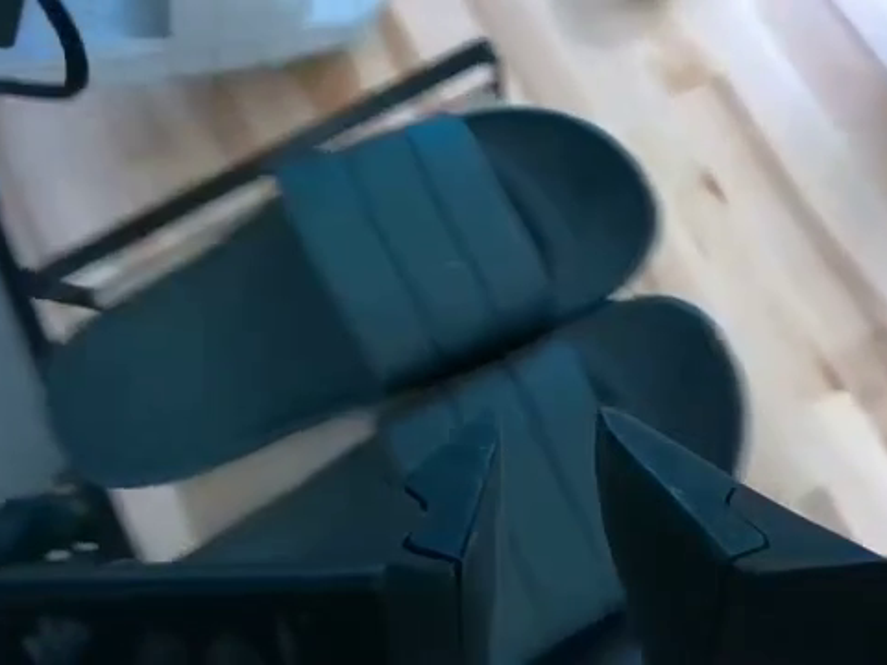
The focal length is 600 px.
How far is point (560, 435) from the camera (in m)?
0.192
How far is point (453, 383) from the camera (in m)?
0.196
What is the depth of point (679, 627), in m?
0.072
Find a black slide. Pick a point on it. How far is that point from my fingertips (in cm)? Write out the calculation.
Where the fingertips would meet: pixel (560, 431), depth ≈ 10.9 cm
Black slide: pixel (453, 233), depth ≈ 19.5 cm
Ahead = object depth - fingertip depth = 19.5 - 10.9 = 8.6 cm
Right of the fingertips ≈ -2.6 cm
Down from the fingertips ≈ -4.9 cm
Distance = √(ahead² + right² + down²) = √(8.6² + (-2.6)² + (-4.9)²) = 10.2 cm
